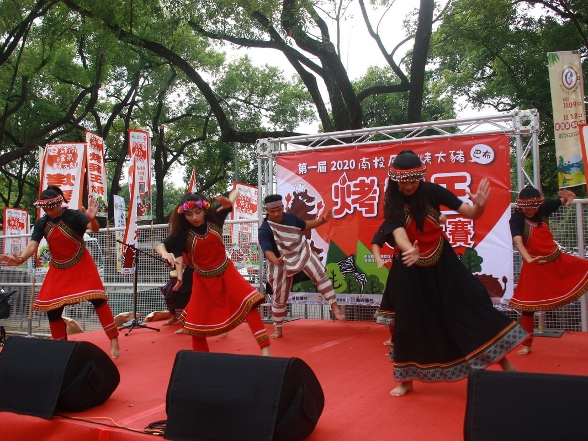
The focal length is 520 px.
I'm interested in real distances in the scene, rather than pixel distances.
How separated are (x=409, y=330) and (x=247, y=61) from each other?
1940 centimetres

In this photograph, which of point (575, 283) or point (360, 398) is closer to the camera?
point (360, 398)

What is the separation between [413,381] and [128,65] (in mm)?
16223

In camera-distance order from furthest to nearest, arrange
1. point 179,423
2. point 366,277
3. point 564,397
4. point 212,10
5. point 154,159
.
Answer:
point 154,159
point 212,10
point 366,277
point 179,423
point 564,397

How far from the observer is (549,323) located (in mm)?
6183

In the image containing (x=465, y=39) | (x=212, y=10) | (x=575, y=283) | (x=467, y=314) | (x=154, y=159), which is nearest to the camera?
(x=467, y=314)

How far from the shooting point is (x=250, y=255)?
7679 millimetres

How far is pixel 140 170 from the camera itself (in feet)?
27.7

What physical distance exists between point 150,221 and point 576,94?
6.78 meters

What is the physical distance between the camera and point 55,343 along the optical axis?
3362mm

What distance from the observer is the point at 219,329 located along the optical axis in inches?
168

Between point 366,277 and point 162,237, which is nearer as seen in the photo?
point 366,277

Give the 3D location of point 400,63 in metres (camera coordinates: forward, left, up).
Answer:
(10.84, -2.19, 3.23)

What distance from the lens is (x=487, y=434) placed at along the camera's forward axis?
211 centimetres

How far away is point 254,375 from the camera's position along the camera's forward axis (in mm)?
2625

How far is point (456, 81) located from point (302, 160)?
12712mm

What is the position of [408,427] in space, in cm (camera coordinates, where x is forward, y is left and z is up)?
(290, -63, -114)

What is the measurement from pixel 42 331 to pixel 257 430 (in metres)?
8.79

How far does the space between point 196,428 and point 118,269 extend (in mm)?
6599

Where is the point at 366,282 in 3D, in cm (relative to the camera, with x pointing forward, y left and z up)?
(653, -90, -77)

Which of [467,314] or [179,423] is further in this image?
[467,314]

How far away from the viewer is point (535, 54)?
1445cm

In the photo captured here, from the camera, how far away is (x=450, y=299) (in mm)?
3313
